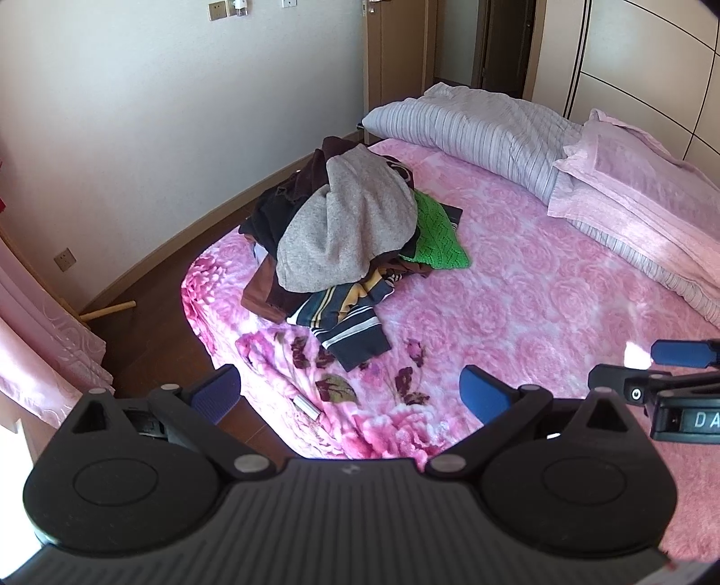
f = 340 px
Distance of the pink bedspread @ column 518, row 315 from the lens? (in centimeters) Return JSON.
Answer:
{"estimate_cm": 57.6}
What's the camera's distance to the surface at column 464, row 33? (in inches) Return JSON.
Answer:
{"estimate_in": 81.3}
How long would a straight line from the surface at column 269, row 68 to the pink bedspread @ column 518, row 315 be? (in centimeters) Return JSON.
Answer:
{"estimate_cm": 167.9}
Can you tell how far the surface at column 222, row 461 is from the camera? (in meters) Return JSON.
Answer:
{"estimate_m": 0.060}
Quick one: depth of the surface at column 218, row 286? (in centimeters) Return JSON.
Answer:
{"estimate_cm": 62.3}
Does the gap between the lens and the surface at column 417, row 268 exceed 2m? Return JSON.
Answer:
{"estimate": false}
